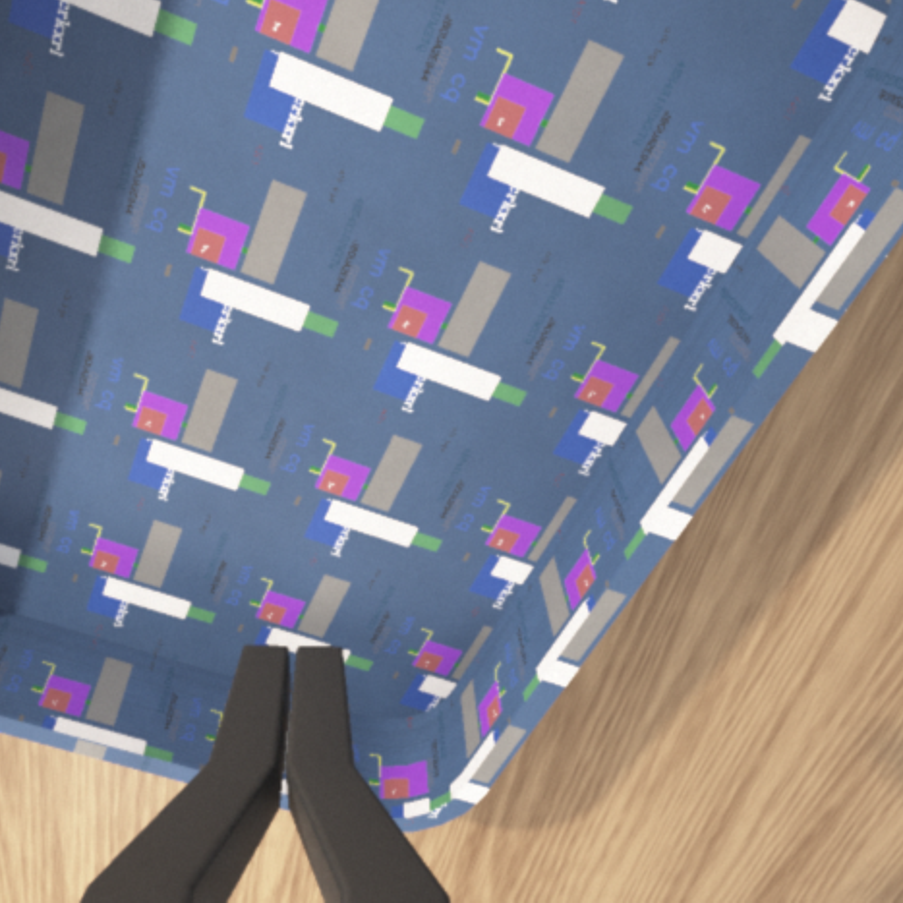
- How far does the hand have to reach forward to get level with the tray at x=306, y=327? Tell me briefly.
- Around 0.138m to go.
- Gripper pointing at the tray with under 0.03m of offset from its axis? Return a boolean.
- True
